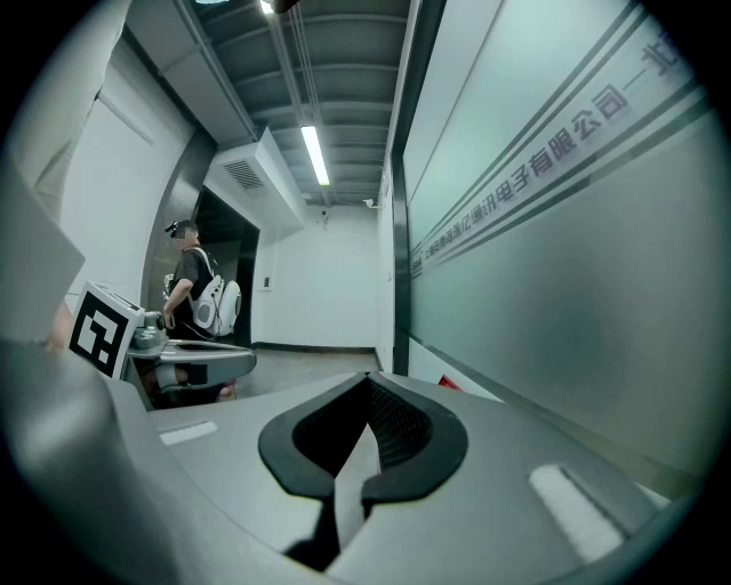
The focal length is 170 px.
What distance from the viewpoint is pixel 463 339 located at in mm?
553

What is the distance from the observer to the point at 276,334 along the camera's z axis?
3313 mm

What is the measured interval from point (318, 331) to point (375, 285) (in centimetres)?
148.2

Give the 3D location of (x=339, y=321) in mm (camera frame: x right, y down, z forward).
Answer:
(-517, 639, 3344)

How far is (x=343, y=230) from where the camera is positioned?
3441mm

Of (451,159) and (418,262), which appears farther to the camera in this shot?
(418,262)

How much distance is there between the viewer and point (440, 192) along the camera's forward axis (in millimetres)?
700

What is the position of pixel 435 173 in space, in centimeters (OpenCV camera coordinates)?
(34.5, -57.6, 72.1)

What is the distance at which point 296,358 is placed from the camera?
2.903 meters

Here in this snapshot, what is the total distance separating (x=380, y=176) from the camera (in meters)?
2.525

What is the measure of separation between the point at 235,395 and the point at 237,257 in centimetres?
333.1

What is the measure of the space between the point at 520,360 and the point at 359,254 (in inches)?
128.73

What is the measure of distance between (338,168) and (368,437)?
336.3 cm

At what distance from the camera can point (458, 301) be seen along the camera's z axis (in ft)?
1.950

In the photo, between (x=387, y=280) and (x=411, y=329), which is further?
(x=387, y=280)

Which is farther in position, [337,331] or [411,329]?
[337,331]

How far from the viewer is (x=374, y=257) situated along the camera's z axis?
3411 millimetres

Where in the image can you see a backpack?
[201,299]
